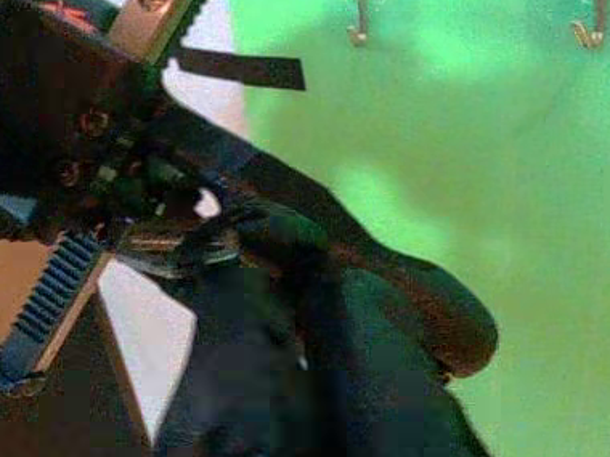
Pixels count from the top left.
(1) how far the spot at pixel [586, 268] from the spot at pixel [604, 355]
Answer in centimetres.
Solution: The distance is about 4.2 cm.
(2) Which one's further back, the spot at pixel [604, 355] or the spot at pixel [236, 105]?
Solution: My answer is the spot at pixel [236, 105].
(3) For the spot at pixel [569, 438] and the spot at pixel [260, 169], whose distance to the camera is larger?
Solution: The spot at pixel [569, 438] is further away.
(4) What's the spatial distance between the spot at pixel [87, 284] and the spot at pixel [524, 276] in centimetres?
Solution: Best guess: 21.3 cm.
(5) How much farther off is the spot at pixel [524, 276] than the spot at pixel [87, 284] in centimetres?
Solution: Around 15.0 cm, I think.
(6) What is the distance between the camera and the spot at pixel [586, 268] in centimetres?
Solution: The spot at pixel [586, 268] sits about 28.2 cm away.
